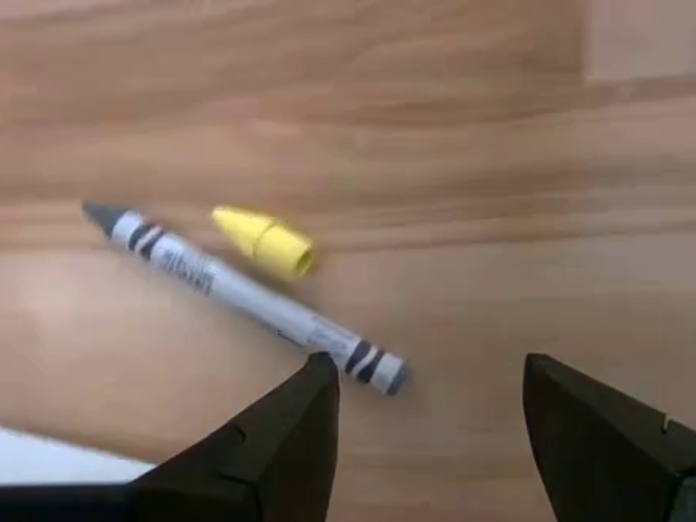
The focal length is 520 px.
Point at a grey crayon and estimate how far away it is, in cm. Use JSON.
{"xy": [245, 299], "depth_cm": 12.5}
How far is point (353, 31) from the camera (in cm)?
11.5
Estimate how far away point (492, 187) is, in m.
0.113
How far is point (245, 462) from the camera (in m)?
0.062
